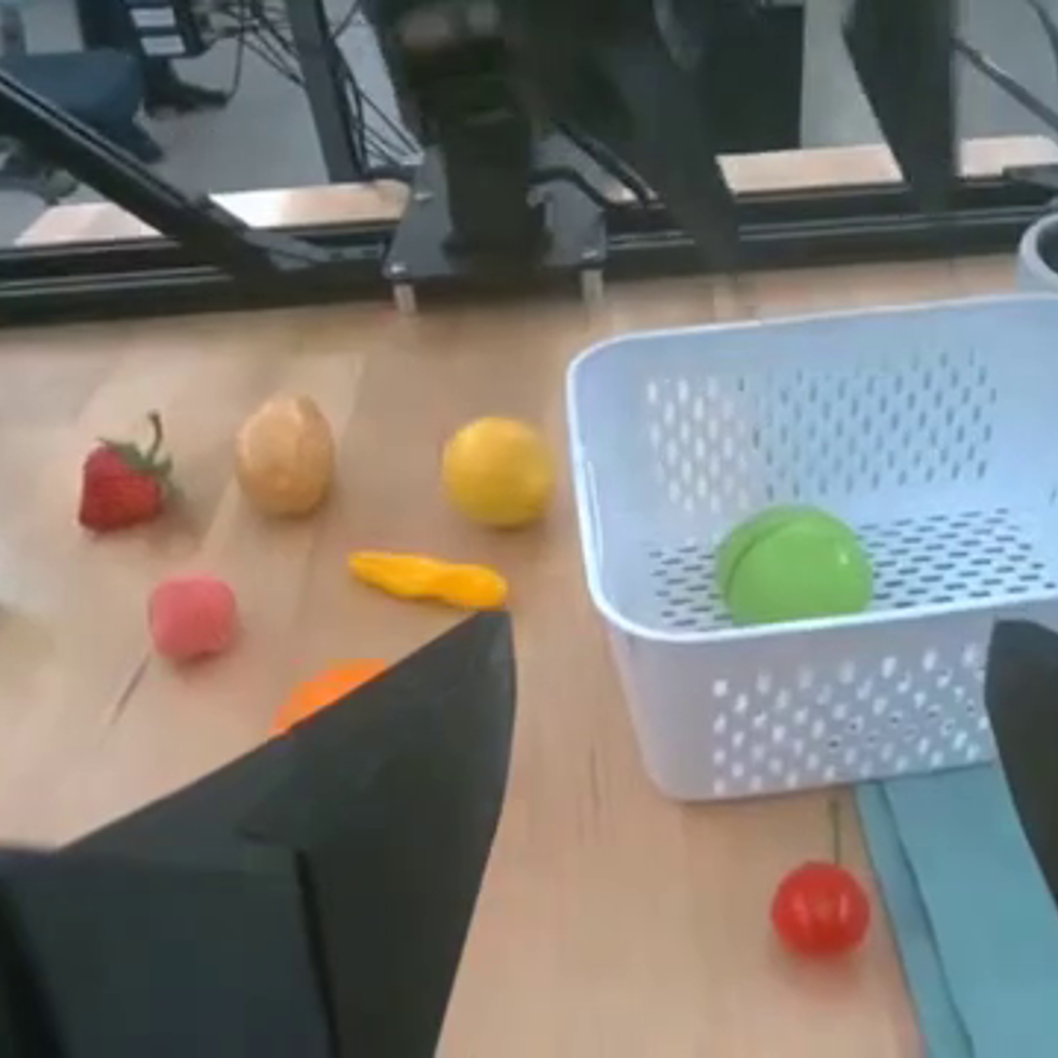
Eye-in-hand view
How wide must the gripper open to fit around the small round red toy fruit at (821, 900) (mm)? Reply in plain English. 25 millimeters
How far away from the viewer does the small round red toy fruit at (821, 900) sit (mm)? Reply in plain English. Looks like 249 millimeters.
